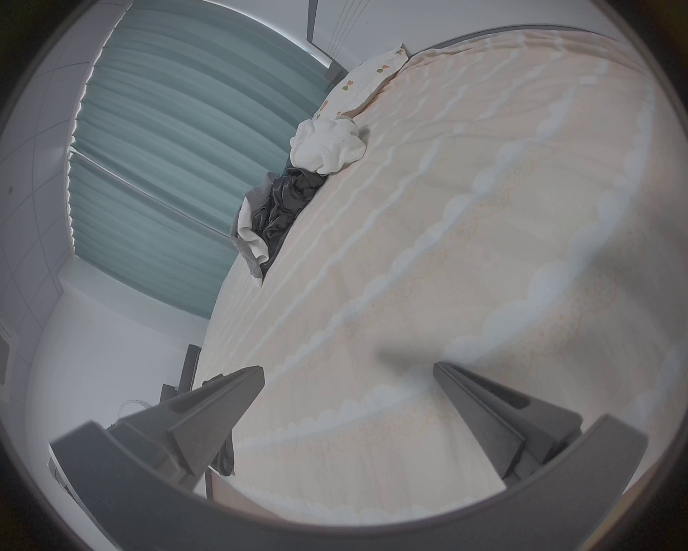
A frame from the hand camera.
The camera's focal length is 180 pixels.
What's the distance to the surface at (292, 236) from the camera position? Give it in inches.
The distance between the lens and the surface at (292, 236) is 15.5 inches.

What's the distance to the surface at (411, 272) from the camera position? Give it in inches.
The distance between the lens and the surface at (411, 272) is 5.1 inches.

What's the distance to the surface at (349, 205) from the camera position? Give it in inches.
The distance between the lens and the surface at (349, 205) is 9.8 inches.

